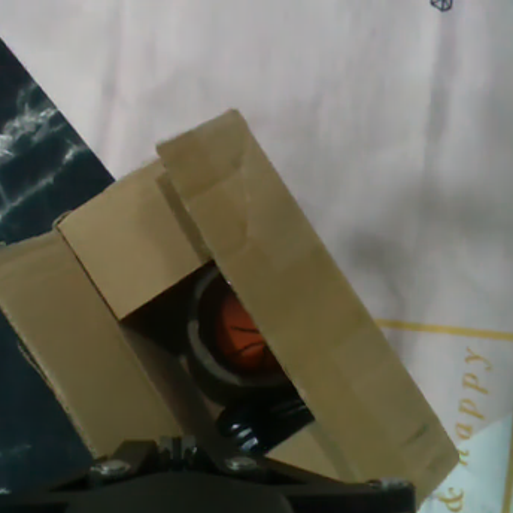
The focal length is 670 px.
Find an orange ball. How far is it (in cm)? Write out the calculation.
Pixel: (246, 352)
Opposite edges: (220, 310), (257, 373)
Apparent size = sqrt((257 - 220)**2 + (373 - 310)**2) = 73 px
Physical size ~ 4.4 cm
Depth = focal length * physical size / apparent size = 670 * 4.4 / 73 = 40.4 cm
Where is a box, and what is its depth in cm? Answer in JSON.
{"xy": [84, 284], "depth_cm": 32.6}
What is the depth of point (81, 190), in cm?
47.5
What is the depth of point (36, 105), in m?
0.478
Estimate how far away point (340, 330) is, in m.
0.314
